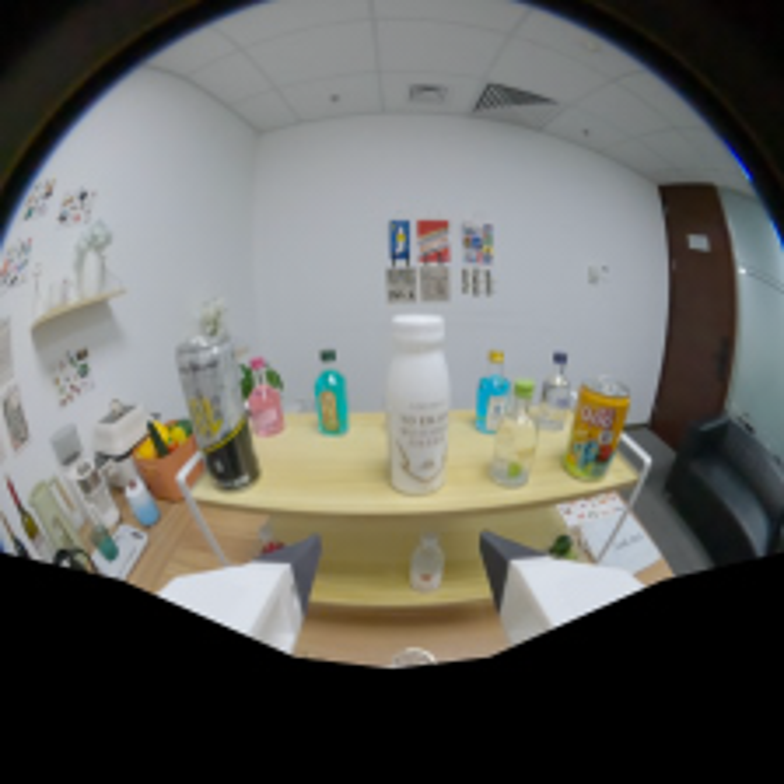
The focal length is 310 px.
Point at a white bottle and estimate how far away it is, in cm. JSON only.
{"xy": [418, 404], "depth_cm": 22.7}
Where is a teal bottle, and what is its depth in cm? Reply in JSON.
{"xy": [330, 393], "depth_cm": 34.2}
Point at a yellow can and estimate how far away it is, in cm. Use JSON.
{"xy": [600, 432], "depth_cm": 22.8}
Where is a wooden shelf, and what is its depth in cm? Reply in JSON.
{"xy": [351, 495], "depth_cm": 26.2}
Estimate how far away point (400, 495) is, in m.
0.26
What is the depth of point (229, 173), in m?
1.28
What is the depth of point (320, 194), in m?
1.69
